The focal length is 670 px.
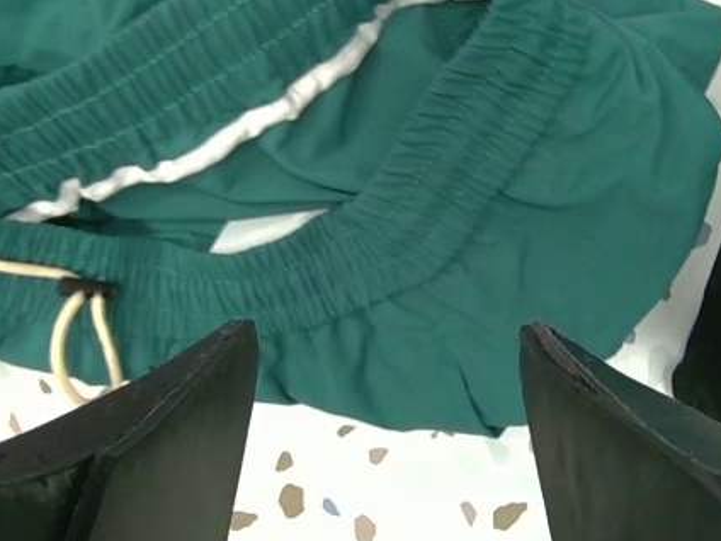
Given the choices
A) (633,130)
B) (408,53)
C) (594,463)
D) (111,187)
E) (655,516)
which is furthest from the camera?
(111,187)

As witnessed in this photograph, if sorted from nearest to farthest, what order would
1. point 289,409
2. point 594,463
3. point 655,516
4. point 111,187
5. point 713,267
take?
1. point 655,516
2. point 594,463
3. point 111,187
4. point 713,267
5. point 289,409

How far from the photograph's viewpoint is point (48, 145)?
0.863 feet

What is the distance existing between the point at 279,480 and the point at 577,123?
0.761 feet

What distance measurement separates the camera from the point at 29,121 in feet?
0.83

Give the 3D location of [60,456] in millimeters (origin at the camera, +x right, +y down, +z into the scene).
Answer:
(-33, 21, 76)

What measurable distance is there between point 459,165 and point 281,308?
10.8 centimetres

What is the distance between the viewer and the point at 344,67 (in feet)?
0.87

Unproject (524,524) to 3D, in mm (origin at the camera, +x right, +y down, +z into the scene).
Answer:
(83, 128, 335)

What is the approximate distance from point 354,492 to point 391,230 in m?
0.15

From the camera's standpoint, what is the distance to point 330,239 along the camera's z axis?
0.977 ft

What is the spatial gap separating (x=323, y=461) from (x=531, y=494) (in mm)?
106

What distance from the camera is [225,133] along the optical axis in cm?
26.7

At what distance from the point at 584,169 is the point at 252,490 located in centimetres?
23.5

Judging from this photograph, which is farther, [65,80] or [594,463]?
[65,80]

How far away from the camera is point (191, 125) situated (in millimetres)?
266

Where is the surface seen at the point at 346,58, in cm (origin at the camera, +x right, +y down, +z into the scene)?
(-0.6, -8.4, 26.5)

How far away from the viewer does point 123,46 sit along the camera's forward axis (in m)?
0.24

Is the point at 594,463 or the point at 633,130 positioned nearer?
the point at 594,463

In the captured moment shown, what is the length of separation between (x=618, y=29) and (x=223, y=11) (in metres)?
0.15

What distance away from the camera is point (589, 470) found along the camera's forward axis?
9.7cm

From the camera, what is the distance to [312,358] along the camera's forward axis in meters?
0.32
